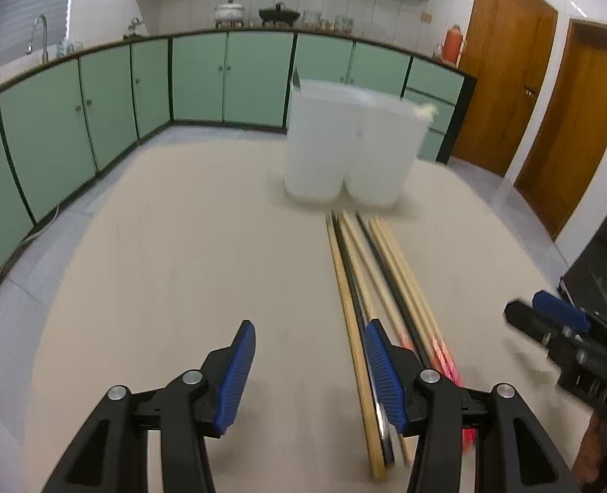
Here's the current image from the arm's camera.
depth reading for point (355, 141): 251mm
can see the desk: Y
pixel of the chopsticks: (366, 290)
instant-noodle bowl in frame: N
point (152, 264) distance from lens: 202mm
